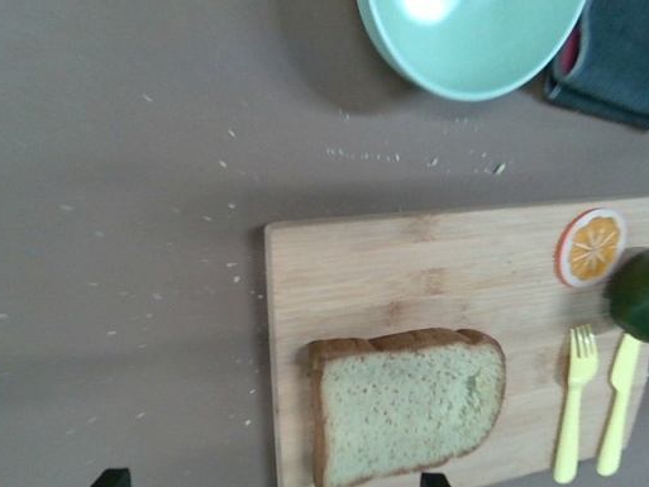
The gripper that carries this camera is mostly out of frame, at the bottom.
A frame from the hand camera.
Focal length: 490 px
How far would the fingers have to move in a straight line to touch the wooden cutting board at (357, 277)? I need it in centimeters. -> around 16.7 cm
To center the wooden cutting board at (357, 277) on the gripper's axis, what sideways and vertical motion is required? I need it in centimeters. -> right by 4.1 cm; up by 6.0 cm
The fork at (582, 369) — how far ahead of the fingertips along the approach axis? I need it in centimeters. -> around 21.2 cm
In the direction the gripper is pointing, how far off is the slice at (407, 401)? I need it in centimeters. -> around 16.6 cm
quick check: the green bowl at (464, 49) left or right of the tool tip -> right
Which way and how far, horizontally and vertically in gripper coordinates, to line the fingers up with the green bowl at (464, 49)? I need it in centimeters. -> right by 9.5 cm; up by 18.5 cm
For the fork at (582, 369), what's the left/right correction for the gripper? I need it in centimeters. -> right by 22.4 cm
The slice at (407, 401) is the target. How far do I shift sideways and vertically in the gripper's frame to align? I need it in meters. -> right by 0.078 m; down by 0.025 m
